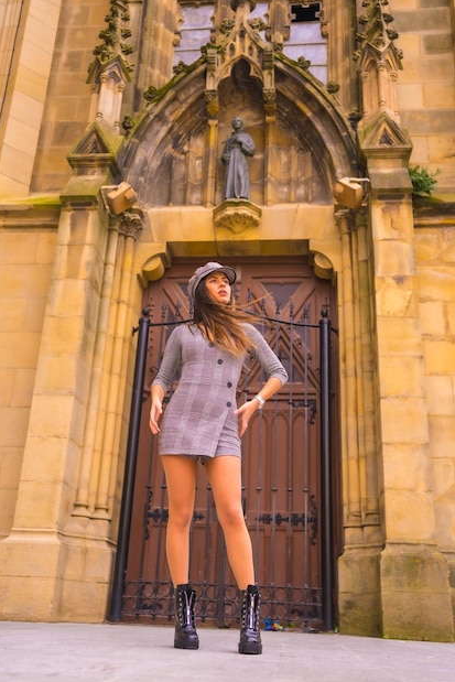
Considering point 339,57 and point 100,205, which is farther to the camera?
point 339,57

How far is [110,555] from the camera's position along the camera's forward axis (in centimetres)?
619

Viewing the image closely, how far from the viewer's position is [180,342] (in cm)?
354

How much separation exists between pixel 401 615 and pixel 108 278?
4.40 meters

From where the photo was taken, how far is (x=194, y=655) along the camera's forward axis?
291 centimetres

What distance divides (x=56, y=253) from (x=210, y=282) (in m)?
3.76

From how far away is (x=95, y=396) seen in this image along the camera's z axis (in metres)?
6.71

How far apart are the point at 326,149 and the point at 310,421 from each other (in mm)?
3208

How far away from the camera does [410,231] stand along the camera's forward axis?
6.57 m

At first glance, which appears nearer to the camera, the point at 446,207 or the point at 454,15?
the point at 446,207

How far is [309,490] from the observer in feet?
21.9

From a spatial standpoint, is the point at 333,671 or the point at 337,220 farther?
the point at 337,220

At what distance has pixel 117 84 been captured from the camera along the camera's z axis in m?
7.95

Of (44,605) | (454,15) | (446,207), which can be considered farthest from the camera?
(454,15)

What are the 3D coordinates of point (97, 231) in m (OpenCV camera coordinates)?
(-1.38, -1.15, 7.07)

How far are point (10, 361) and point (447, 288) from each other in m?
4.56

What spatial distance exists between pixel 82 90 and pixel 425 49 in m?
4.47

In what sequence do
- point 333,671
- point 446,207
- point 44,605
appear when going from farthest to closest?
point 446,207 → point 44,605 → point 333,671

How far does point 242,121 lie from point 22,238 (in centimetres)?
314

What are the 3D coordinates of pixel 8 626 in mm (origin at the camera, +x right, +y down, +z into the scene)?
(-1547, 2014, 4710)

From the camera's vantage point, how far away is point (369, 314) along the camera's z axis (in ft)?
22.0

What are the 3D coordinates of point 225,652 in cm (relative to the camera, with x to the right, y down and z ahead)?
(-1, 142, 304)

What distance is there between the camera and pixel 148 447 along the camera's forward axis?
710cm
